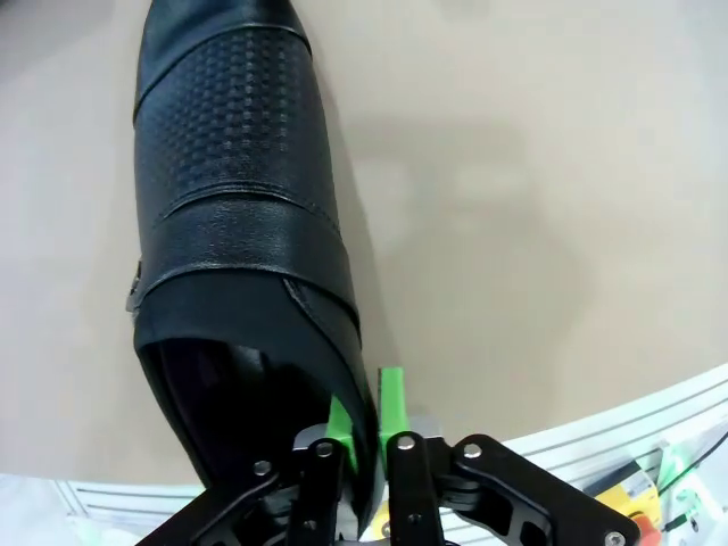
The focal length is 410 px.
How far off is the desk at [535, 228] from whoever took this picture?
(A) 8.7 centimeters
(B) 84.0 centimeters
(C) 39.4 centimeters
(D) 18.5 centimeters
(D)
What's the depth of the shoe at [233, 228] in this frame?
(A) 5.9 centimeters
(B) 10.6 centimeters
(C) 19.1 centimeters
(B)
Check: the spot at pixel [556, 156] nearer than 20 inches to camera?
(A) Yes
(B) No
(A)
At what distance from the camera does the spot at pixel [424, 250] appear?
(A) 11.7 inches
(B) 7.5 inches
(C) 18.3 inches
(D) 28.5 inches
(B)
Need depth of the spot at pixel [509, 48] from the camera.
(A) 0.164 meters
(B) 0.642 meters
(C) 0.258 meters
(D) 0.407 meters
(A)
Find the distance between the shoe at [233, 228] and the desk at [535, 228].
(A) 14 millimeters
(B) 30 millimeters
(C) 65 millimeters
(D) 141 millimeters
(D)
